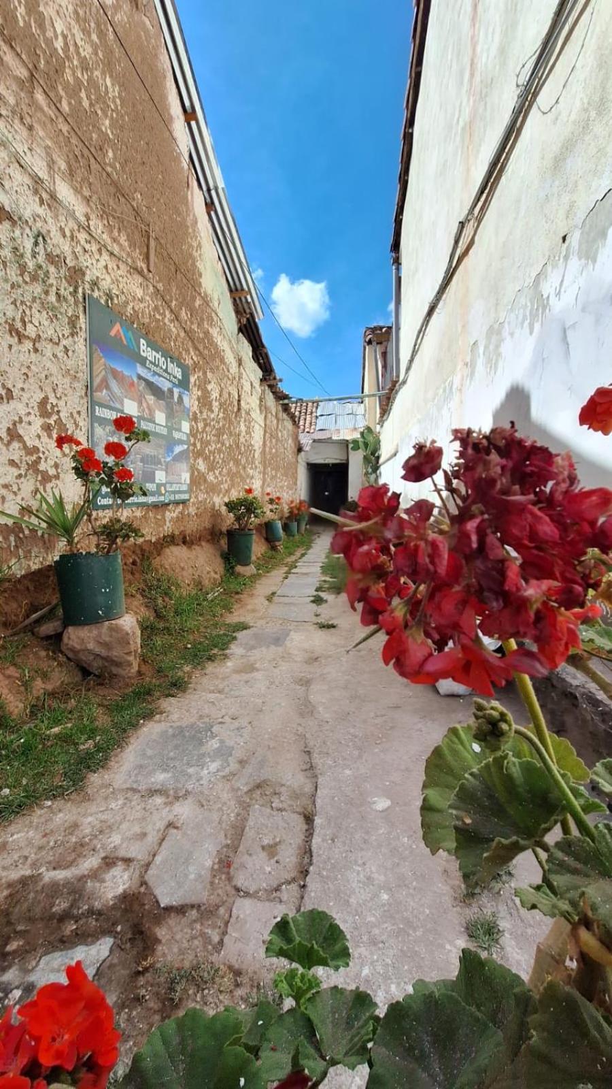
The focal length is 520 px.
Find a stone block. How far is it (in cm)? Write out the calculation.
Pixel: (173, 757)
Edges: (117, 769), (231, 746)
Size in pixels = sqrt((231 - 117)^2 + (769 - 746)^2) = 116 px
Real size ≈ 40.5 cm
Depth = focal length * real size / size in pixels = 520 * 40.5 / 116 = 181.6 cm
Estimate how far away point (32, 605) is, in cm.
221.8
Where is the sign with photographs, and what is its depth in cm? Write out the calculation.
Pixel: (141, 400)
Edges: (92, 295), (172, 502)
Size in pixels = sqrt((172 - 92)^2 + (502 - 295)^2) = 222 px
Real size ≈ 130.6 cm
Depth = focal length * real size / size in pixels = 520 * 130.6 / 222 = 305.9 cm
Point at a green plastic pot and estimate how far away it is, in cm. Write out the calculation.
Pixel: (90, 587)
Edges: (83, 553), (97, 623)
Size in pixels = sqrt((97 - 83)^2 + (623 - 553)^2) = 71 px
Real size ≈ 30.2 cm
Depth = focal length * real size / size in pixels = 520 * 30.2 / 71 = 221.2 cm
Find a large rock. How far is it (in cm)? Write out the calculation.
Pixel: (106, 646)
Edges: (62, 645), (139, 648)
Size in pixels = sqrt((139 - 62)^2 + (648 - 645)^2) = 77 px
Real size ≈ 32.8 cm
Depth = focal length * real size / size in pixels = 520 * 32.8 / 77 = 221.5 cm
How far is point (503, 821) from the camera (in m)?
0.720
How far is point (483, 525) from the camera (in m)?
0.621
